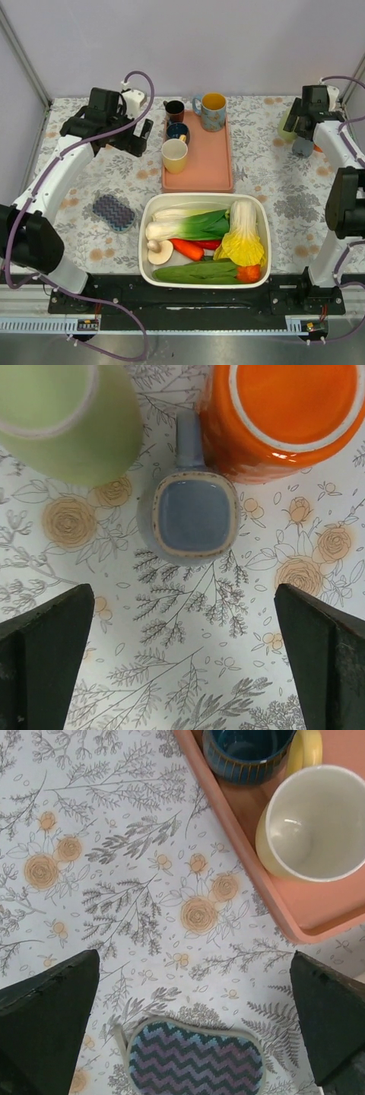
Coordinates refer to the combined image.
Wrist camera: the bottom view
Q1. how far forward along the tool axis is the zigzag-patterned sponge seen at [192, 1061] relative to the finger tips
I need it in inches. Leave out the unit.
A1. 0.9

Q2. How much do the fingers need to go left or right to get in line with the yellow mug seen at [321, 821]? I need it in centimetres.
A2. right: 11.4

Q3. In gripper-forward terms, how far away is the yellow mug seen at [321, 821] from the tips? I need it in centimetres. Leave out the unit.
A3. 17.2

